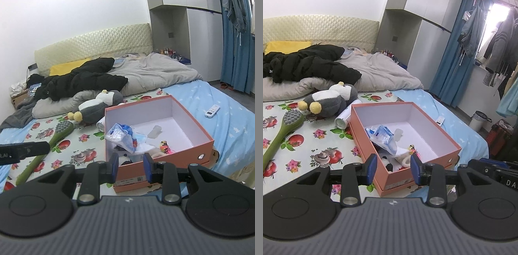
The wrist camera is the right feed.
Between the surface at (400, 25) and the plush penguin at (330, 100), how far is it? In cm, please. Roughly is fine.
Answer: 217 centimetres
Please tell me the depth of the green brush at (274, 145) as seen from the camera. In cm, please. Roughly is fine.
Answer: 42 centimetres
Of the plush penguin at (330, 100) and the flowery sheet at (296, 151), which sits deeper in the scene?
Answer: The plush penguin
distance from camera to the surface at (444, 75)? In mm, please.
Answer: 2482 millimetres
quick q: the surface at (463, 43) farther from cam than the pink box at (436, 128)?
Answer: Yes
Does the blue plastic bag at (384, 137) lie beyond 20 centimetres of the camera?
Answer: Yes
